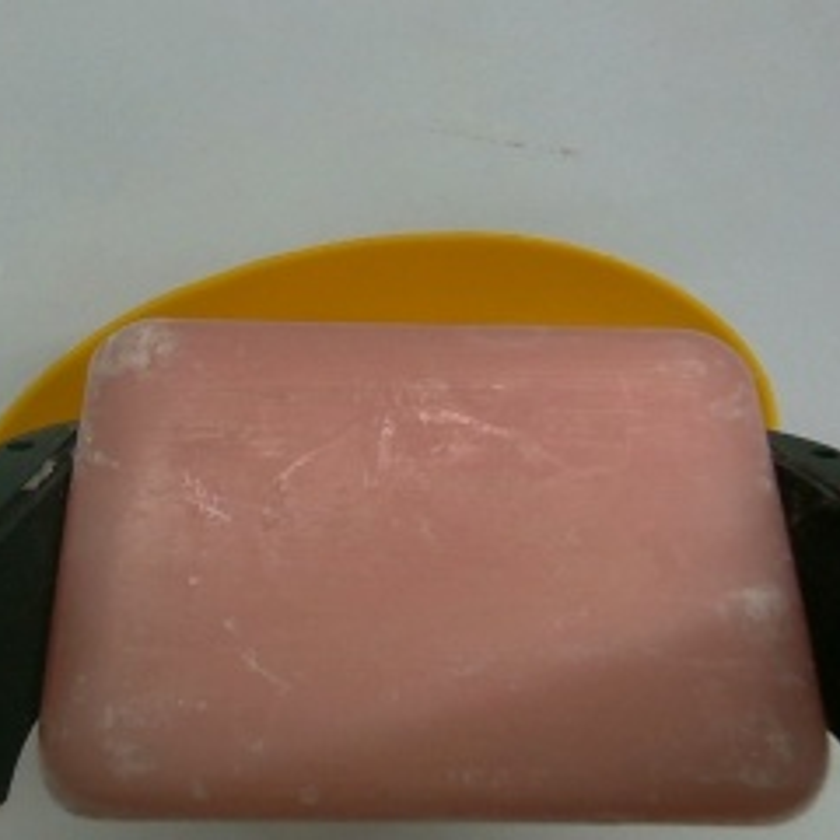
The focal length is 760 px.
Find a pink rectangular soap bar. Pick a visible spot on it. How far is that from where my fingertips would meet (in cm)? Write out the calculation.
Where the fingertips would meet: pixel (397, 471), depth: about 11.4 cm
Pink rectangular soap bar: pixel (428, 603), depth: about 7.3 cm
Ahead = object depth - fingertip depth = 7.3 - 11.4 = -4.1 cm
Right of the fingertips: about 0.0 cm
Down from the fingertips: about 1.0 cm
Distance = sqrt(ahead^2 + right^2 + down^2) = sqrt((-4.1)^2 + 0.0^2 + 1.0^2) = 4.2 cm
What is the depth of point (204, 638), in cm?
7.2
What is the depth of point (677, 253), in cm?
19.3
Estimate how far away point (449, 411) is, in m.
0.080
